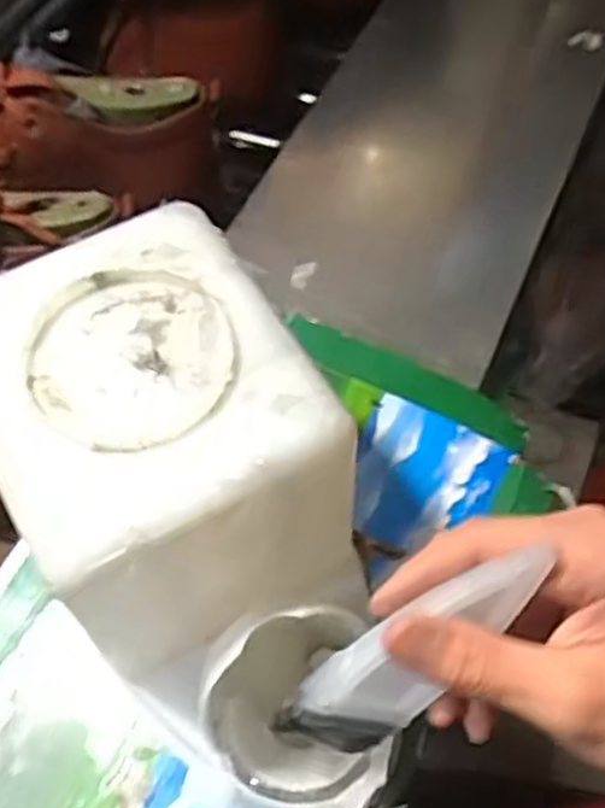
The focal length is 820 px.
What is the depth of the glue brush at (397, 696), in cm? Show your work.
Edges: (286, 731), (554, 557)
Actual size across the line of sight ≈ 11.9 cm
Size in the image = √((554 - 286)² + (731 - 557)²) = 320 px
Depth = focal length × actual size / size in the image = 820 × 11.9 / 320 = 30.5 cm
